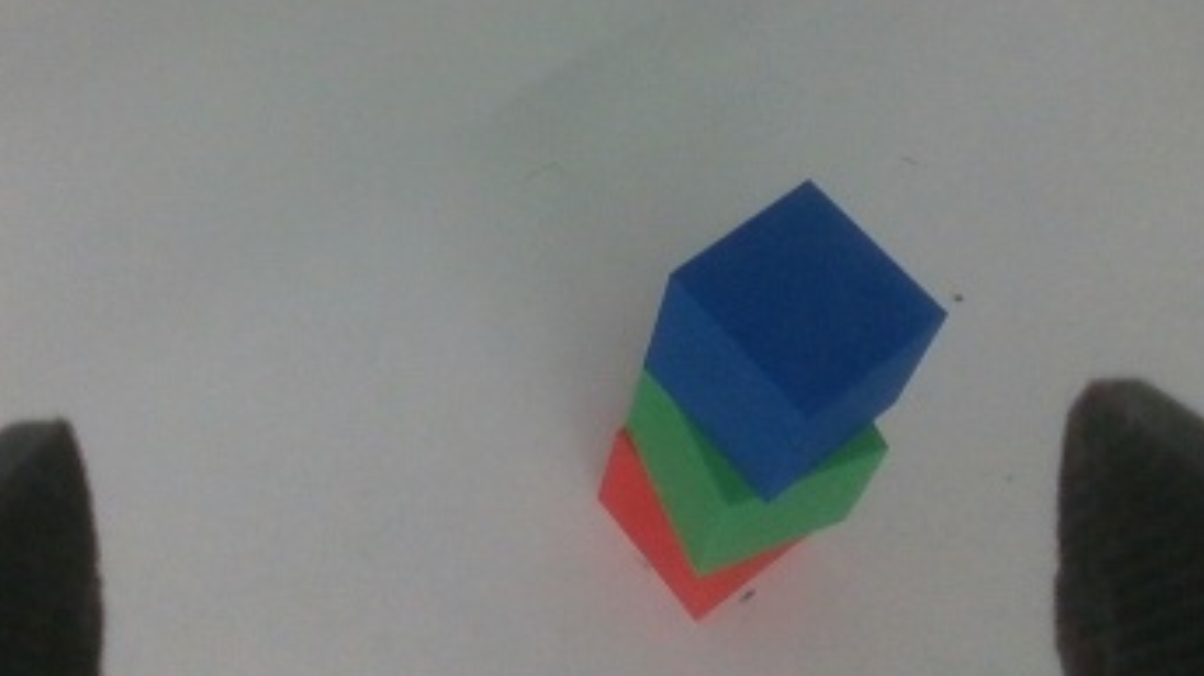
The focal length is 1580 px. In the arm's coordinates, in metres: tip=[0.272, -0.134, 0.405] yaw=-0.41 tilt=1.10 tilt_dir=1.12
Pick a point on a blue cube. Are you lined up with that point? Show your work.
Blue cube: at (796, 330)
Spot straight below the gripper: below the picture
Offset right in the picture ≈ 0.068 m
Offset up in the picture ≈ 0.153 m
Picture right, in the arm's axes = (cos(yaw), sin(yaw)) = (cos(-0.41), sin(-0.41)) = (0.917, -0.399)
Picture up, in the arm's axes = (-sin(yaw), cos(yaw)) = (0.399, 0.917)
Move = offset right × picture right + offset up × picture up = 0.068 × (0.917, -0.399) + 0.153 × (0.399, 0.917) = (0.123, 0.113) m
New position = tip + move = (0.272, -0.134) + (0.123, 0.113) = (0.395, -0.021) m
Length of the move = √(0.123² + 0.113²) = 0.167 m
Lined up (within 0.02 m)? 0.167 ≥ 0.02, so no
